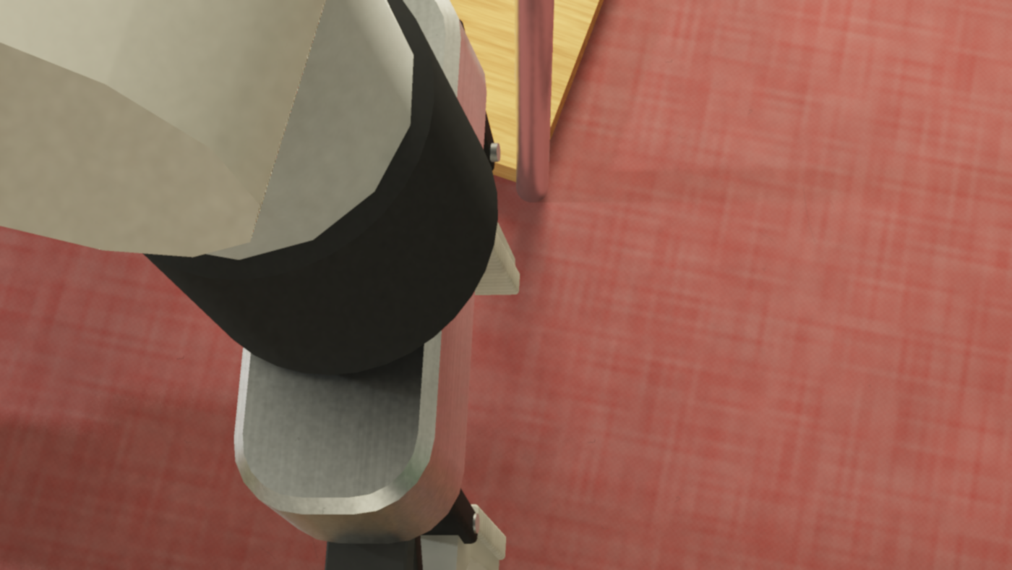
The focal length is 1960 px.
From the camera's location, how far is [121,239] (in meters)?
0.27

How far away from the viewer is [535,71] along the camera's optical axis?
76.8 centimetres

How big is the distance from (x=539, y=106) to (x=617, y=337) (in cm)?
13.2

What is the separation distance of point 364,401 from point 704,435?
524 millimetres

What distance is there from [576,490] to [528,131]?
0.16 m

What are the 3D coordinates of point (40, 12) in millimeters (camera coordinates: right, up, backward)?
(-50, 29, -212)

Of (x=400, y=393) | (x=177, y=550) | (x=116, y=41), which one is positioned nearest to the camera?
(x=116, y=41)

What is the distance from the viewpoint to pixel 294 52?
0.24 metres

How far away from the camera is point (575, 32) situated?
0.91m

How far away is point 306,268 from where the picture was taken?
31.0 cm

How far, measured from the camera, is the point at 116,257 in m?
0.90

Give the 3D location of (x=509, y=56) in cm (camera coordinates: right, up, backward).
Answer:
(0.2, 10.6, -90.9)

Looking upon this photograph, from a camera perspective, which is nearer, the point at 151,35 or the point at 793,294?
the point at 151,35

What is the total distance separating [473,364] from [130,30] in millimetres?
667

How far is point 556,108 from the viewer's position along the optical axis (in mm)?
901

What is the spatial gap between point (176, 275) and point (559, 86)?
1.955 feet

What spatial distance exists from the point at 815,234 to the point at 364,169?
0.62 metres

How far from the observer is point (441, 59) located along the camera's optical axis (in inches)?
14.93

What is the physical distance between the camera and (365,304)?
1.084 ft

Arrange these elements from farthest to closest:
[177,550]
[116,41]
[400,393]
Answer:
[177,550]
[400,393]
[116,41]

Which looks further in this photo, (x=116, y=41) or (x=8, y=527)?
(x=8, y=527)

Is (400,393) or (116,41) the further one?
(400,393)

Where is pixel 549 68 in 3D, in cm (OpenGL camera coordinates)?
(1.7, 8.5, -77.2)
